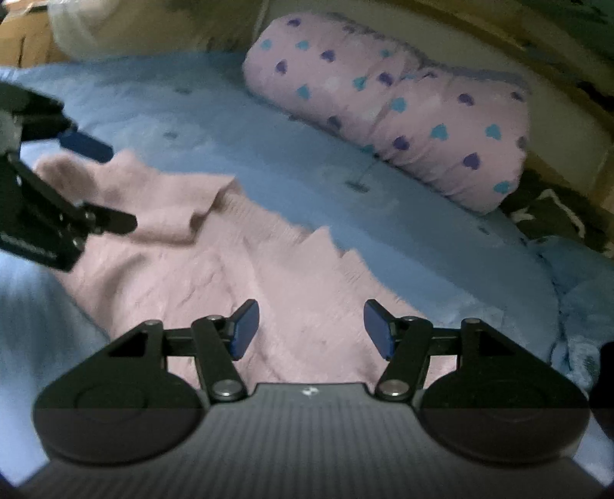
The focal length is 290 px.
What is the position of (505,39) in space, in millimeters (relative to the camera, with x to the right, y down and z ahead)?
(759, -787, 711)

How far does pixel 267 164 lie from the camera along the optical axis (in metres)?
0.492

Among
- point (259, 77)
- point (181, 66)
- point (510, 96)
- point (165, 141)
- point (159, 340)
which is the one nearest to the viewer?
point (159, 340)

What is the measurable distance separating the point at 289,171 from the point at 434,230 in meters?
0.298

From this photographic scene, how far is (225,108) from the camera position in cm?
69.7

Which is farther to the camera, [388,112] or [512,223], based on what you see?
[512,223]

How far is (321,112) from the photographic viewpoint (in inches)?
29.09

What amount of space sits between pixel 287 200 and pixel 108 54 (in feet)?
3.622

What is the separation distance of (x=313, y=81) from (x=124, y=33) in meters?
0.868

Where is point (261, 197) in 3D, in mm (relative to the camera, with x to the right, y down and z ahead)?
(-69, -56, 380)

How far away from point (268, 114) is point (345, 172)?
33.5 cm

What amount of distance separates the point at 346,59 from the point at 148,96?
21.58 inches

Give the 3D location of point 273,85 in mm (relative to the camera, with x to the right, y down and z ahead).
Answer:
(-117, -465, 767)

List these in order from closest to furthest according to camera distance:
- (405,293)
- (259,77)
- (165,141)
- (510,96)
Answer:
(405,293) < (165,141) < (510,96) < (259,77)

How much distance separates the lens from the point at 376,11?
101.8 cm

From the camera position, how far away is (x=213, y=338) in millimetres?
81

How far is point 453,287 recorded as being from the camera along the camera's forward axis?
358 millimetres

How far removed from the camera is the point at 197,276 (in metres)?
0.197

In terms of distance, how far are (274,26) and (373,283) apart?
2.771ft

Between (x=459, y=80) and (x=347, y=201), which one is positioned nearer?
(x=347, y=201)

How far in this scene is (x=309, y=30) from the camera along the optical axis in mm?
688

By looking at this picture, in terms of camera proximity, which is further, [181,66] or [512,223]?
[181,66]

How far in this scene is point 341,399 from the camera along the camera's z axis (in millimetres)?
54
